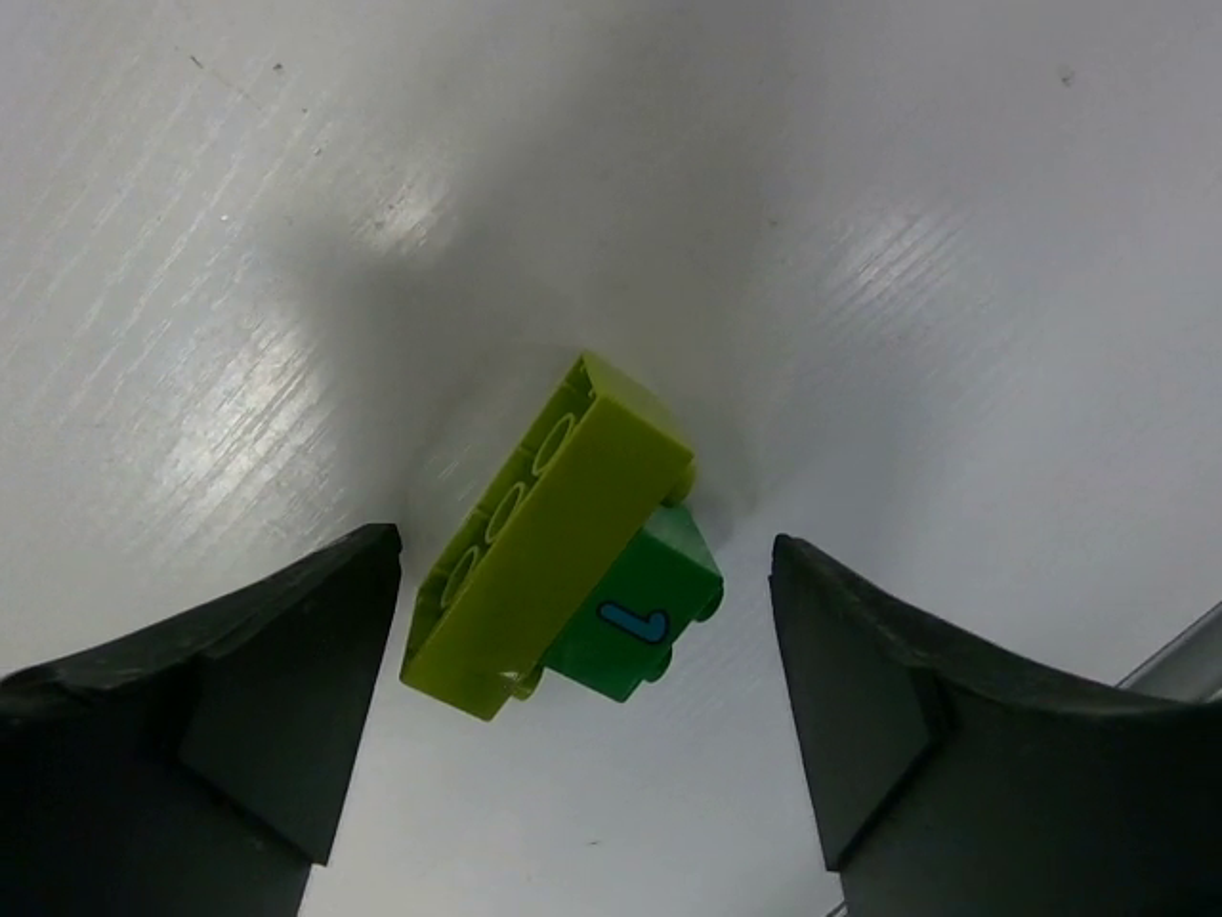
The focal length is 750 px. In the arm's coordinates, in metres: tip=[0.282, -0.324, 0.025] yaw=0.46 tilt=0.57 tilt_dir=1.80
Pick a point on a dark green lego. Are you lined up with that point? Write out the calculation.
Dark green lego: at (659, 587)
Where the gripper would land: (580, 549)
Error right in the picture ≈ 0.013 m
Error up in the picture ≈ 0.000 m
Picture right, in the arm's axes = (cos(yaw), sin(yaw)) = (cos(0.46), sin(0.46)) = (0.896, 0.444)
Picture up, in the arm's axes = (-sin(yaw), cos(yaw)) = (-0.444, 0.896)
Move = error right * picture right + error up * picture up = 0.013 * (0.896, 0.444) + 0.000 * (-0.444, 0.896) = (0.012, 0.006) m
Target = tip + move = (0.282, -0.324) + (0.012, 0.006) = (0.294, -0.318) m
Distance to move = sqrt(0.012^2 + 0.006^2) = 0.013 m
Lined up (within 0.02 m)? 0.013 < 0.02, so yes
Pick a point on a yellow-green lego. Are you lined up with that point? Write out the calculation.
Yellow-green lego: at (604, 457)
Where the gripper would land: (580, 549)
Error right in the picture ≈ 0.003 m
Error up in the picture ≈ 0.026 m
Picture right, in the arm's axes = (cos(yaw), sin(yaw)) = (cos(0.46), sin(0.46)) = (0.896, 0.444)
Picture up, in the arm's axes = (-sin(yaw), cos(yaw)) = (-0.444, 0.896)
Move = error right * picture right + error up * picture up = 0.003 * (0.896, 0.444) + 0.026 * (-0.444, 0.896) = (-0.009, 0.025) m
Target = tip + move = (0.282, -0.324) + (-0.009, 0.025) = (0.273, -0.299) m
Distance to move = sqrt((-0.009)^2 + 0.025^2) = 0.027 m
Lined up (within 0.02 m)? 0.027 >= 0.02, so no
